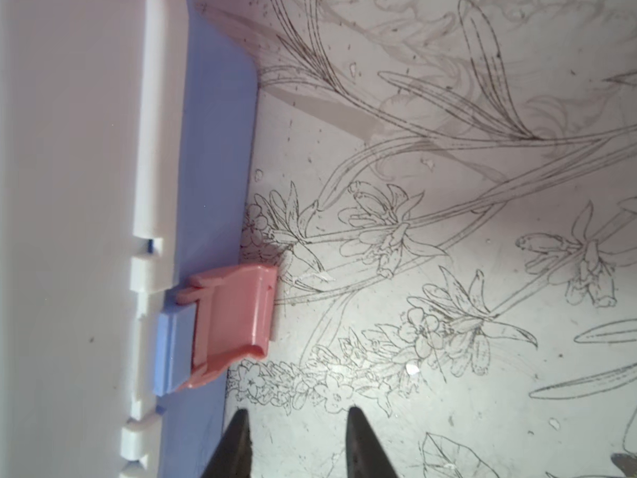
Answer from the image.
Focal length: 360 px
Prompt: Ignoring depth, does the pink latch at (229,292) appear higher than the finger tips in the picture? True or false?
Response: True.

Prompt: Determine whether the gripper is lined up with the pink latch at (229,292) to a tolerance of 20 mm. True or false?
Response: False.

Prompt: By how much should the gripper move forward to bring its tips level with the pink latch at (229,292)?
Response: 7 cm.

